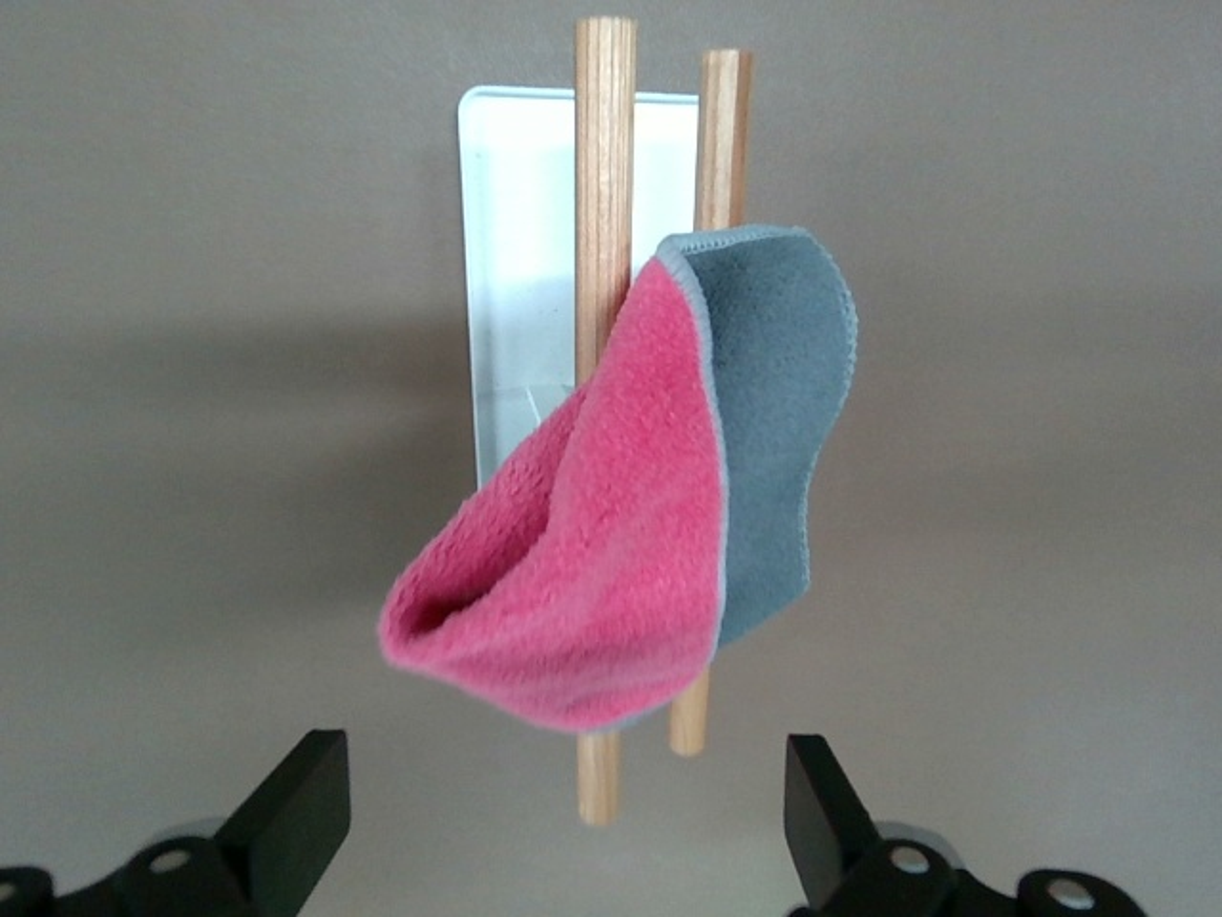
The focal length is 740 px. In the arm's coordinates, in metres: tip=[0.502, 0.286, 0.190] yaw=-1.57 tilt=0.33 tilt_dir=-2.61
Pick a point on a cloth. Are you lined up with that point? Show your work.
Cloth: pixel (621, 554)
Going straight down, the gripper lands at: (557, 669)
Offset right in the picture ~ 0.018 m
Offset up in the picture ~ 0.032 m
Picture right, in the arm's axes = (cos(yaw), sin(yaw)) = (cos(-1.57), sin(-1.57)) = (0.001, -1.000)
Picture up, in the arm's axes = (-sin(yaw), cos(yaw)) = (1.000, 0.001)
Move = offset right * picture right + offset up * picture up = 0.018 * (0.001, -1.000) + 0.032 * (1.000, 0.001) = (0.032, -0.018) m
Goal = tip + move = (0.502, 0.286) + (0.032, -0.018) = (0.534, 0.268) m
Length of the move = sqrt(0.032**2 + (-0.018)**2) = 0.037 m
Lined up (within 0.02 m)? 0.037 >= 0.02, so no
